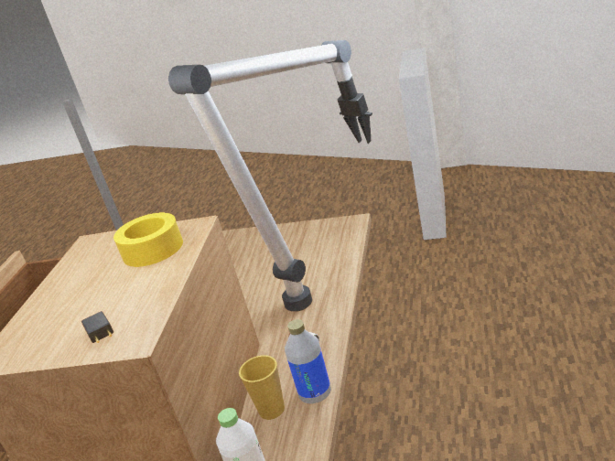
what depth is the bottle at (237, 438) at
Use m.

About 1.03m

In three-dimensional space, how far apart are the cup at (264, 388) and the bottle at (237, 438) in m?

About 0.16m

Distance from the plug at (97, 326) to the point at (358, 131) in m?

About 0.95m

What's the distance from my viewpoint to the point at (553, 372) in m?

About 2.31m

